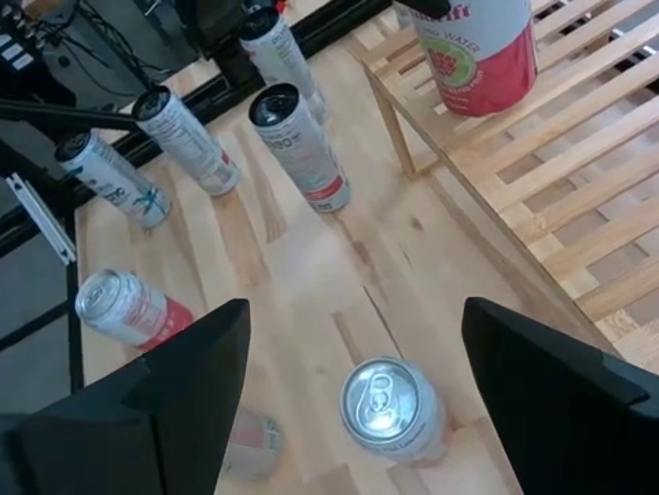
**what is distance of pixel column 41, row 117 to the camera**
23.9 inches

**How far is it from pixel column 191, row 168 over to pixel column 494, row 129?**
15.5 inches

**Please compare pixel column 191, row 168 and pixel column 251, row 85 and say which is nearer to the camera.**
Pixel column 191, row 168

**Figure out whether pixel column 89, row 162 or pixel column 231, row 72 is nearer the camera.**
Pixel column 89, row 162

**Check whether pixel column 494, row 129 lies at a greater depth than pixel column 306, row 151.**
No

